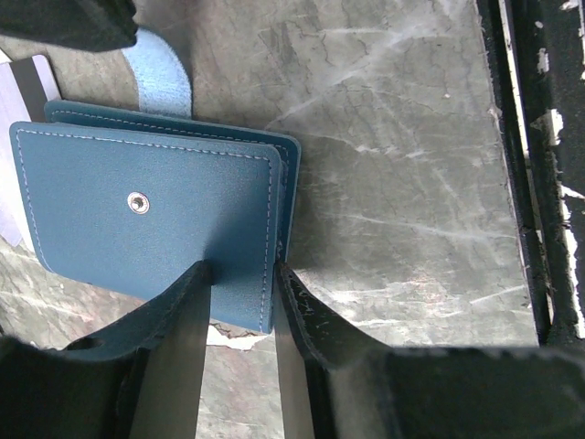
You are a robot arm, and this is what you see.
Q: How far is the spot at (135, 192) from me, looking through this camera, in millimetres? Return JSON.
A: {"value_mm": 140}
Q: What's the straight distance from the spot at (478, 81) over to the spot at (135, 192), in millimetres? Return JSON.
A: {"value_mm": 116}
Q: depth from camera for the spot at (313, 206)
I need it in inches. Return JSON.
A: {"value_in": 5.7}
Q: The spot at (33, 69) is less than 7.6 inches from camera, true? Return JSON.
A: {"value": true}
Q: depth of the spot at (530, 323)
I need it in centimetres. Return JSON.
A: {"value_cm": 14.1}
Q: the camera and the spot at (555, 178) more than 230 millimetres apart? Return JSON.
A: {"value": false}
